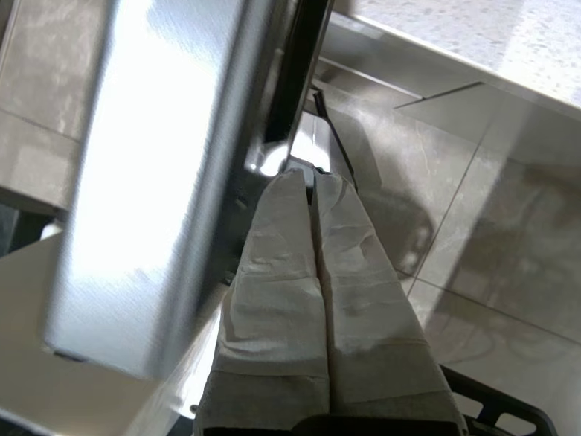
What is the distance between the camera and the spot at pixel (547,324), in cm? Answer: 116.1 centimeters
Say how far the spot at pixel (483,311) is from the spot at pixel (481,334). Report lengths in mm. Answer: 61 millimeters
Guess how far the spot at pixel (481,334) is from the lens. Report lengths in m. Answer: 1.186 meters
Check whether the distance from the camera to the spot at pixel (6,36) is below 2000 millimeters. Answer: Yes
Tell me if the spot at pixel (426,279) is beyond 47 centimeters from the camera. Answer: Yes
